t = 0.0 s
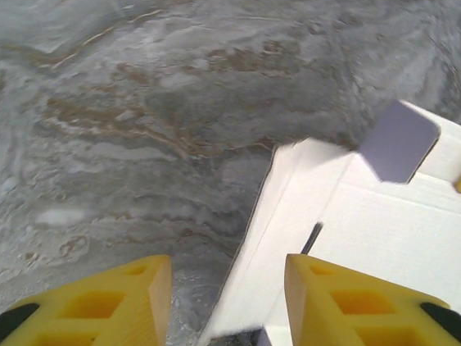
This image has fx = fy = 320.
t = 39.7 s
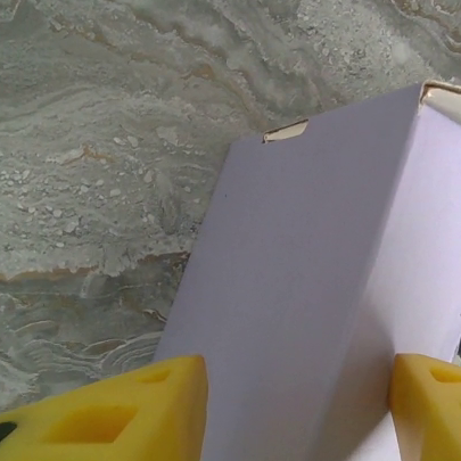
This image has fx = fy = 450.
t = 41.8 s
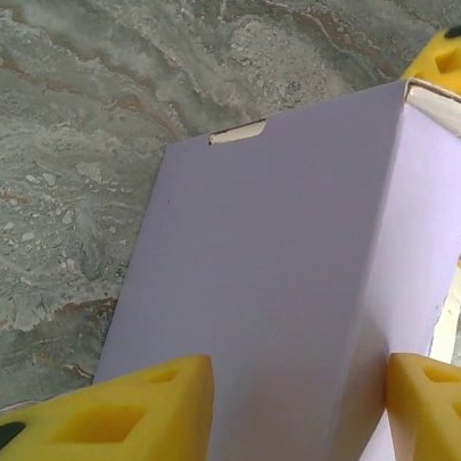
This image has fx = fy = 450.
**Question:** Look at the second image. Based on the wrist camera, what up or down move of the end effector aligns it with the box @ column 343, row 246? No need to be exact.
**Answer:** Moving 25 millimeters up aligns it.

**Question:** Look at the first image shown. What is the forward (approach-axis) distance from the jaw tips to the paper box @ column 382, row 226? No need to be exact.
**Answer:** The paper box @ column 382, row 226: 107 millimeters.

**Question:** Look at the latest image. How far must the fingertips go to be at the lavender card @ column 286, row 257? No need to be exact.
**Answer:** The lavender card @ column 286, row 257 is 26 millimeters away.

